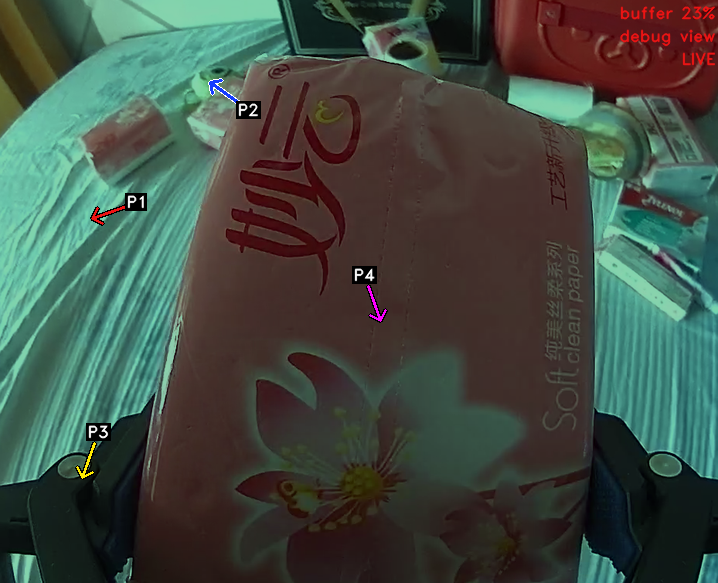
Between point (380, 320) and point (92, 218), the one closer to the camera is point (380, 320).
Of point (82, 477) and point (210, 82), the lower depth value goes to point (82, 477).
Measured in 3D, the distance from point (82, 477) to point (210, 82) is 22.9 inches.
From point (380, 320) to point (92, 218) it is 22.6 inches.
